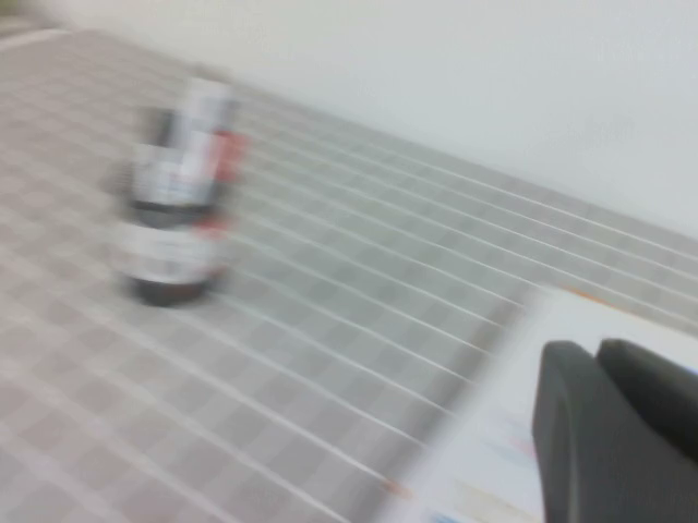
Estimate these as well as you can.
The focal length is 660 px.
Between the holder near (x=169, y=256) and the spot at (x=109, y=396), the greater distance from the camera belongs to the holder near (x=169, y=256).
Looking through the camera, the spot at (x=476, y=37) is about 61.3 cm away.
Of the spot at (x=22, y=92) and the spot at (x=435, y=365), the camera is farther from the spot at (x=22, y=92).
